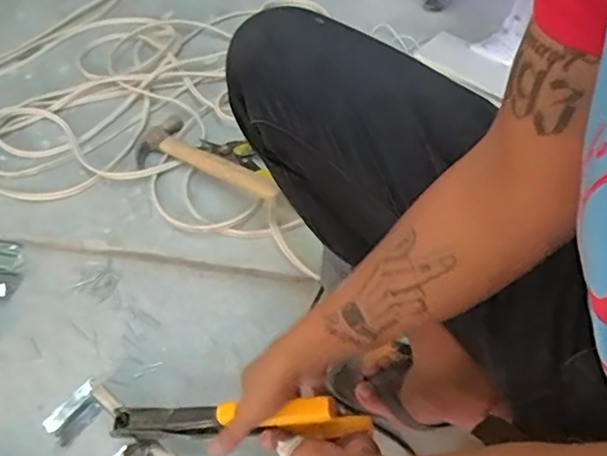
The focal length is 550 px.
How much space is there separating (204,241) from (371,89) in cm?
46.6

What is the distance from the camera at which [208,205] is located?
875mm

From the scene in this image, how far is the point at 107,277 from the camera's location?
32.96 inches

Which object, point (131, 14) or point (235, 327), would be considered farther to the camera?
point (131, 14)

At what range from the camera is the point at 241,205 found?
0.884 metres

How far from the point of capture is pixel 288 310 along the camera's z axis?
810 millimetres

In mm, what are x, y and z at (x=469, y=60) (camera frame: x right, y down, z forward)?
(302, -310, 1046)

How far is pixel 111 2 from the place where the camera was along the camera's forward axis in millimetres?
1236

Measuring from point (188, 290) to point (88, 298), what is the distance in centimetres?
15.3

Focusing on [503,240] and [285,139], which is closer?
[503,240]

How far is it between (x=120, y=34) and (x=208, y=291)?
654mm

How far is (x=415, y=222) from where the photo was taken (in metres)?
0.405

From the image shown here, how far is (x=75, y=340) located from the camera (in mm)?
769

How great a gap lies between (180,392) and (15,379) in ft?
0.745

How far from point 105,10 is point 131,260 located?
69.9 centimetres

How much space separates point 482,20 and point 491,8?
1.15 inches

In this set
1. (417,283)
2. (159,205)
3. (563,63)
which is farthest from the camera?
(159,205)

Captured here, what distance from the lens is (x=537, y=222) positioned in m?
0.363

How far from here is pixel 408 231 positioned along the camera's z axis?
41.2 centimetres

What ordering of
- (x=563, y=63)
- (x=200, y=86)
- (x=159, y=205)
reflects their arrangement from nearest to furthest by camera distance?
(x=563, y=63)
(x=159, y=205)
(x=200, y=86)

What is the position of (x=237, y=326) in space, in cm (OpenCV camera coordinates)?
(-9.7, 14.3, 80.5)

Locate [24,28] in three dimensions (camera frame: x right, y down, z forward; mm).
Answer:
(-712, -512, 1315)

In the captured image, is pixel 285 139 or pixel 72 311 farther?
pixel 72 311
